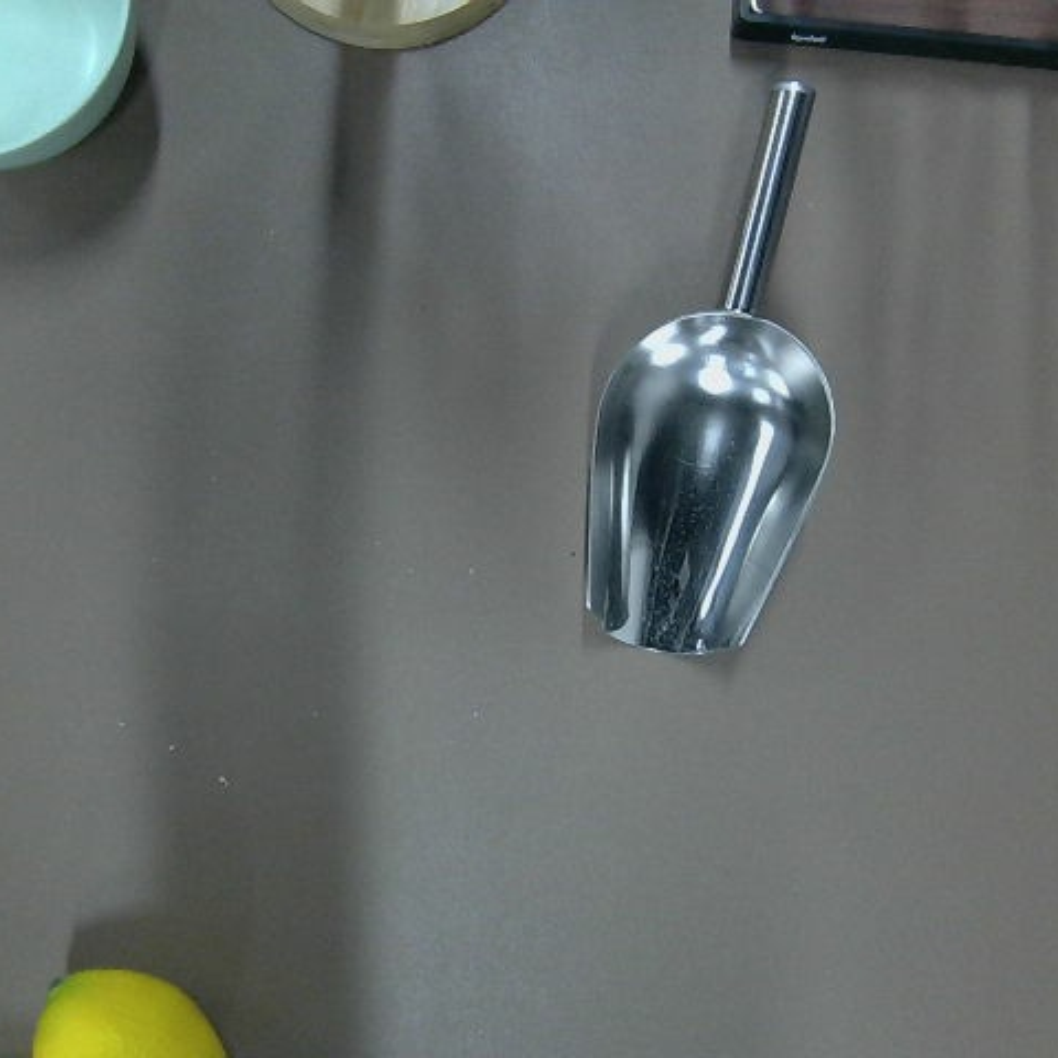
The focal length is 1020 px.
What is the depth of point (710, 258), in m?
0.46
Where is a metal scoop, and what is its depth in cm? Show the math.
Position in the image: (713, 439)
Edge pixels: (648, 337), (832, 410)
Span in the image = sqrt((832 - 648)^2 + (410 - 337)^2) = 198 px
True span: about 8.2 cm
Distance from the camera = focal length * true span / span in the image = 1020 * 8.2 / 198 = 42.2 cm
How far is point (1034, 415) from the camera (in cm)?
46.6
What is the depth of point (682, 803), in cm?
45.6
